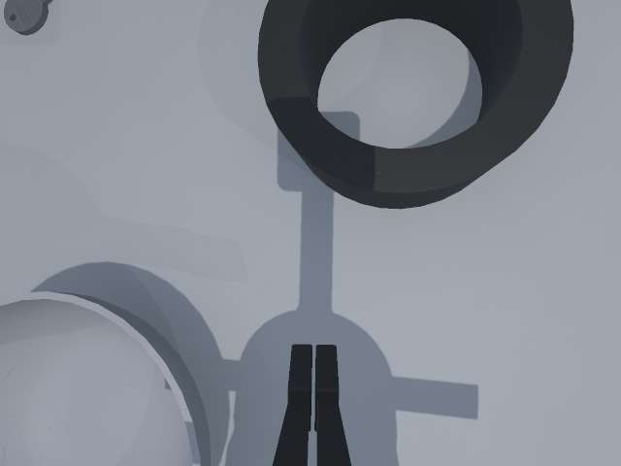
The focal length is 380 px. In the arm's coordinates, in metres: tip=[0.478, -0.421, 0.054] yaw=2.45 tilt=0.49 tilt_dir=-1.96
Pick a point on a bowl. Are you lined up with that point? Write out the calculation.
Bowl: pixel (93, 387)
Spot straight below the gripper: (331, 331)
Error right in the picture: about -0.122 m
Error up in the picture: about -0.035 m
Picture right, in the arm's axes = (cos(yaw), sin(yaw)) = (cos(2.45), sin(2.45)) = (-0.770, 0.638)
Picture up, in the arm's axes = (-sin(yaw), cos(yaw)) = (-0.638, -0.770)
Move = error right * picture right + error up * picture up = -0.122 * (-0.770, 0.638) + (-0.035) * (-0.638, -0.770) = (0.116, -0.051) m
New position = tip + move = (0.478, -0.421) + (0.116, -0.051) = (0.594, -0.472) m
Distance to move = sqrt(0.116^2 + (-0.051)^2) = 0.127 m
Lined up (within 0.02 m)? 0.127 >= 0.02, so no
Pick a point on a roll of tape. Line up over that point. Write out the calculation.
Roll of tape: pixel (401, 178)
Spot straight below the gripper: (331, 331)
Error right in the picture: about 0.029 m
Error up in the picture: about 0.063 m
Picture right, in the arm's axes = (cos(yaw), sin(yaw)) = (cos(2.45), sin(2.45)) = (-0.770, 0.638)
Picture up, in the arm's axes = (-sin(yaw), cos(yaw)) = (-0.638, -0.770)
Move = error right * picture right + error up * picture up = 0.029 * (-0.770, 0.638) + 0.063 * (-0.638, -0.770) = (-0.063, -0.030) m
New position = tip + move = (0.478, -0.421) + (-0.063, -0.030) = (0.415, -0.451) m
Distance to move = sqrt((-0.063)^2 + (-0.030)^2) = 0.070 m
Lined up to begin with (within 0.02 m)? 0.070 >= 0.02, so no
